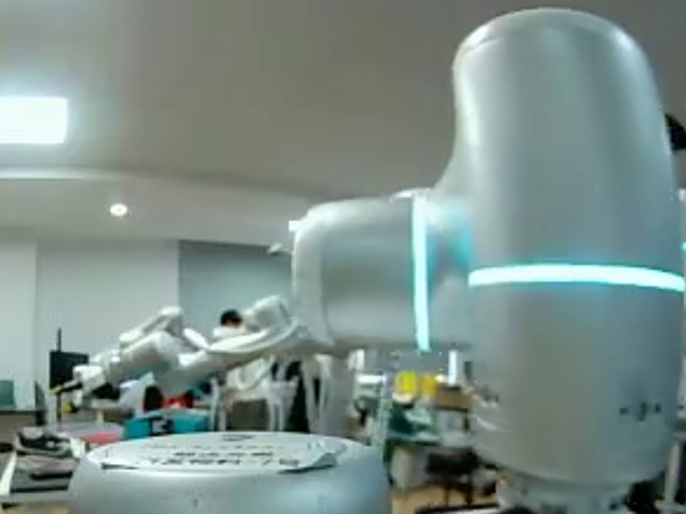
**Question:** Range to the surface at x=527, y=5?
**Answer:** 204 cm.

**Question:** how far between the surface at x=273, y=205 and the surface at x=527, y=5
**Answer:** 296 cm.

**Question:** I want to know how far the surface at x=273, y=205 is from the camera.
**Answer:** 447 cm.

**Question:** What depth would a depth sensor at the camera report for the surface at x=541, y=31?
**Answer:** 17 cm.

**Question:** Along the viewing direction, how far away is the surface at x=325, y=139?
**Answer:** 350 cm.

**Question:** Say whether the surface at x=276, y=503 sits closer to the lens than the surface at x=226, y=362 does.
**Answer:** Yep.

